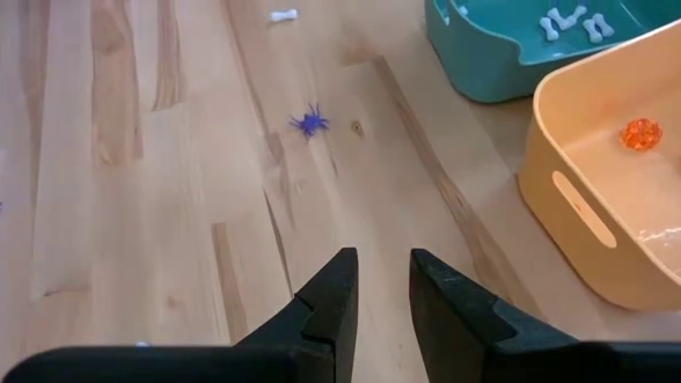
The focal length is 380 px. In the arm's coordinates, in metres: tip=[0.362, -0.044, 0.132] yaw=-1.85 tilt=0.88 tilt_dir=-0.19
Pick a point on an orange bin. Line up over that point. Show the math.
Orange bin: pixel (647, 76)
Going straight down, the gripper lands at: (398, 347)
Offset right in the image ≈ 0.178 m
Offset up in the image ≈ 0.162 m
Image right, in the arm's axes = (cos(yaw), sin(yaw)) = (cos(-1.85), sin(-1.85)) = (-0.276, -0.961)
Image up, in the arm's axes = (-sin(yaw), cos(yaw)) = (0.961, -0.276)
Move = offset right × image right + offset up × image up = 0.178 × (-0.276, -0.961) + 0.162 × (0.961, -0.276) = (0.107, -0.216) m
Target = tip + move = (0.362, -0.044) + (0.107, -0.216) = (0.469, -0.260) m
Distance to move = √(0.107² + (-0.216)²) = 0.241 m
Lined up already (within 0.02 m)? 0.241 ≥ 0.02, so no
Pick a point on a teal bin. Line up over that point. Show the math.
Teal bin: pixel (495, 51)
Going straight down, the gripper lands at: (398, 347)
Offset right in the image ≈ 0.073 m
Offset up in the image ≈ 0.168 m
Image right, in the arm's axes = (cos(yaw), sin(yaw)) = (cos(-1.85), sin(-1.85)) = (-0.276, -0.961)
Image up, in the arm's axes = (-sin(yaw), cos(yaw)) = (0.961, -0.276)
Move = offset right × image right + offset up × image up = 0.073 × (-0.276, -0.961) + 0.168 × (0.961, -0.276) = (0.141, -0.117) m
Target = tip + move = (0.362, -0.044) + (0.141, -0.117) = (0.503, -0.161) m
Distance to move = √(0.141² + (-0.117)²) = 0.183 m
Lined up already (within 0.02 m)? 0.183 ≥ 0.02, so no
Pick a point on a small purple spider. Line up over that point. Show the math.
Small purple spider: pixel (313, 123)
Going straight down, the gripper lands at: (398, 347)
Offset right in the image ≈ -0.059 m
Offset up in the image ≈ 0.173 m
Image right, in the arm's axes = (cos(yaw), sin(yaw)) = (cos(-1.85), sin(-1.85)) = (-0.276, -0.961)
Image up, in the arm's axes = (-sin(yaw), cos(yaw)) = (0.961, -0.276)
Move = offset right × image right + offset up × image up = -0.059 × (-0.276, -0.961) + 0.173 × (0.961, -0.276) = (0.183, 0.009) m
Target = tip + move = (0.362, -0.044) + (0.183, 0.009) = (0.545, -0.035) m
Distance to move = √(0.183² + 0.009²) = 0.183 m
Lined up already (within 0.02 m)? 0.183 ≥ 0.02, so no
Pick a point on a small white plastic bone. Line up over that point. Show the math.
Small white plastic bone: pixel (598, 17)
Going straight down, the gripper lands at: (398, 347)
Offset right in the image ≈ 0.190 m
Offset up in the image ≈ 0.266 m
Image right, in the arm's axes = (cos(yaw), sin(yaw)) = (cos(-1.85), sin(-1.85)) = (-0.276, -0.961)
Image up, in the arm's axes = (-sin(yaw), cos(yaw)) = (0.961, -0.276)
Move = offset right × image right + offset up × image up = 0.190 × (-0.276, -0.961) + 0.266 × (0.961, -0.276) = (0.203, -0.256) m
Target = tip + move = (0.362, -0.044) + (0.203, -0.256) = (0.565, -0.300) m
Distance to move = √(0.203² + (-0.256)²) = 0.327 m
Lined up already (within 0.02 m)? 0.327 ≥ 0.02, so no
